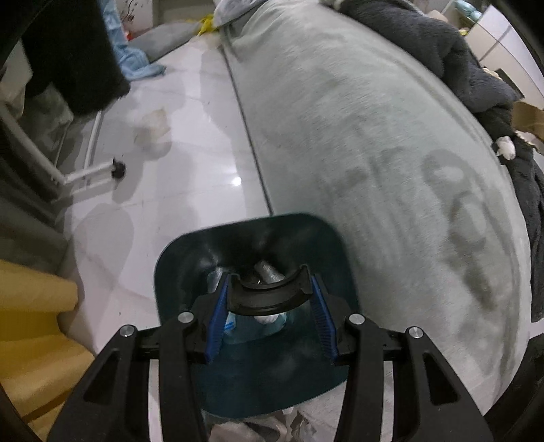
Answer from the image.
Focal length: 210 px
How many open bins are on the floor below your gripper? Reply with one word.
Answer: One
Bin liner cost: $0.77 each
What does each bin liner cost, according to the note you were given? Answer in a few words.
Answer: $0.77 each
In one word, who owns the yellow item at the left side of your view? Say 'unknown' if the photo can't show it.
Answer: Unknown
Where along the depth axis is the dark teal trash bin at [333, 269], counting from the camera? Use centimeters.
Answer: 26.6 cm.
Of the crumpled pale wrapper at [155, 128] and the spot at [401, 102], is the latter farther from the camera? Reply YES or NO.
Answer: NO.
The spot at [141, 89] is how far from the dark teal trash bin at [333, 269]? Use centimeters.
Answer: 92.8 cm.
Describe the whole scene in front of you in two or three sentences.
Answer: Your gripper is holding a dark, rounded object above an open dark bin with some small pale and blue items inside. The bin stands on a shiny, light-coloured floor beside a large surface covered in grey fabric. Something yellow is at the left, and dark fabric lies along the right side.
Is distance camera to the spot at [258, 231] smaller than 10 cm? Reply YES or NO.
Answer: NO.
